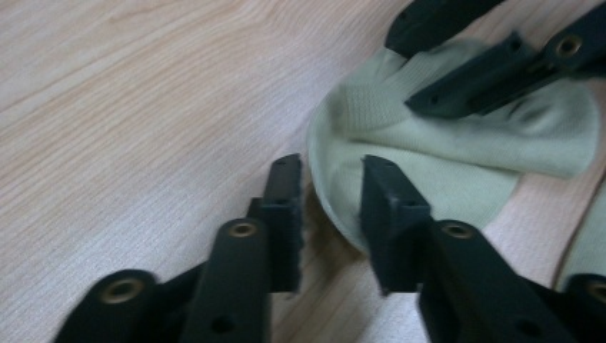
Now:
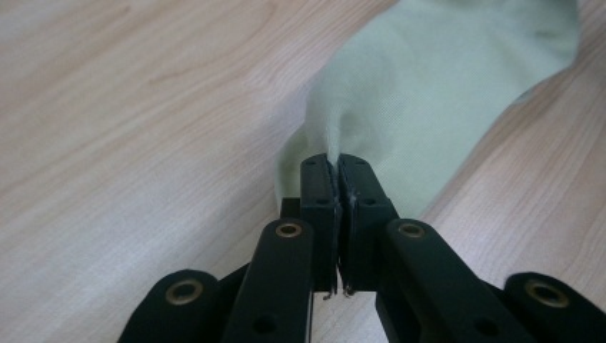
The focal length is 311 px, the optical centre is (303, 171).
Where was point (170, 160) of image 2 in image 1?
[140, 116]
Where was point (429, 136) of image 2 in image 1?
hidden
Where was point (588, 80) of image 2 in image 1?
out of view
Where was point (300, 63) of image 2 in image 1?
out of view
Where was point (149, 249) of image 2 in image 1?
[110, 235]
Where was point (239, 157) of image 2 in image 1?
[233, 109]
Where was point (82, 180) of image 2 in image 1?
[14, 146]
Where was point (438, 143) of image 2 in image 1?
hidden
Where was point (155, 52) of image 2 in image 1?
out of view
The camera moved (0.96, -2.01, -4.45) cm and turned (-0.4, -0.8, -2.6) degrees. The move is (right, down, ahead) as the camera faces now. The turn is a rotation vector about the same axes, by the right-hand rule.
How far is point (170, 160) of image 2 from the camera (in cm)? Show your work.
In image 1: (140, 116)
Lens distortion: small
Without the rotation = (140, 116) rotated by (0.4, 0.8, 2.6) degrees = (148, 107)
Shift in y = 107 - 160 = -53 px
Pixels from centre = 107 - 171 = -64 px
Depth = (focal length * move down - pixels from centre * move ahead) / shift = (311 * (-2.01) - (-64) * (-4.45)) / (-53) = (-625.11 - 284.8) / (-53) = -909.91 / (-53) = 17.2 cm
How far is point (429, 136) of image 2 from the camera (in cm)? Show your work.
In image 1: hidden, so can't triangulate
Depth by eye ≈ 16.8 cm
